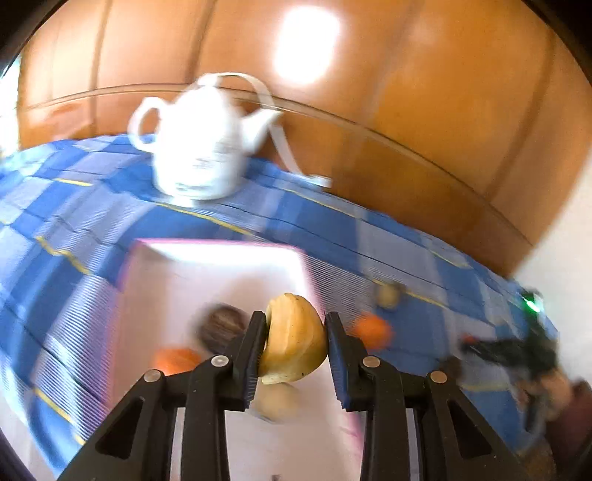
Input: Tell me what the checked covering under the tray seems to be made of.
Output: Woven fabric
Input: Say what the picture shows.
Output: A black gripper grasps a yellowish fruit-like object above a pale tray on a blue plaid cloth, with a white kettle or teapot nearby.
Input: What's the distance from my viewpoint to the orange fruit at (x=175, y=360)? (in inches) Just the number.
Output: 5.5
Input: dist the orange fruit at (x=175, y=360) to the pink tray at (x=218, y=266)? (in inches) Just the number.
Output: 5.2
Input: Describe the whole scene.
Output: A black gripper holds a yellowish, rounded object over a shallow white tray with pink edges, which has a few other rounded objects in it. The tray rests on a blue checked cloth, with a white kettle or teapot behind it and a shiny brown panelled surface in the background. At the right, a hand is near another dark device with a green light.
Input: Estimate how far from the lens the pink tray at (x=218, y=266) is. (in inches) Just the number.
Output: 10.0
